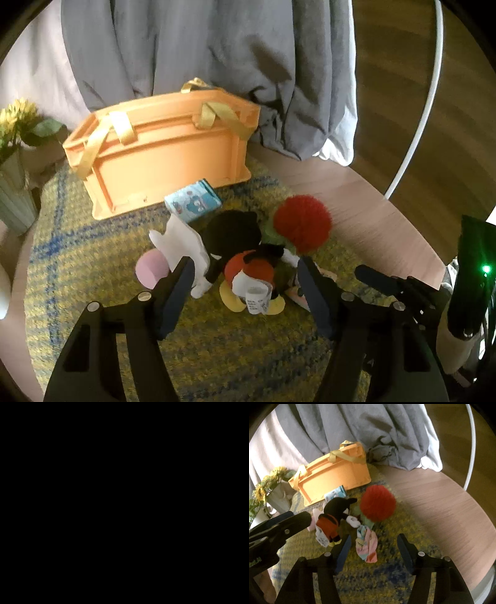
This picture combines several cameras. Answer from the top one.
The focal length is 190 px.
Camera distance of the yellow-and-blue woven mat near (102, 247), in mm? I'd estimate 215 millimetres.
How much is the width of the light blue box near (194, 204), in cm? 6.9 centimetres, roughly.
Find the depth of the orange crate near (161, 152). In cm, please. Close to 23.9 centimetres.
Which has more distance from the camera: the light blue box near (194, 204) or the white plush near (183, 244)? Probably the light blue box.
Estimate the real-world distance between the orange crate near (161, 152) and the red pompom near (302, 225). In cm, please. It's about 21.0 centimetres.
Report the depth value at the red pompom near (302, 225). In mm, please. 214 millimetres, roughly.
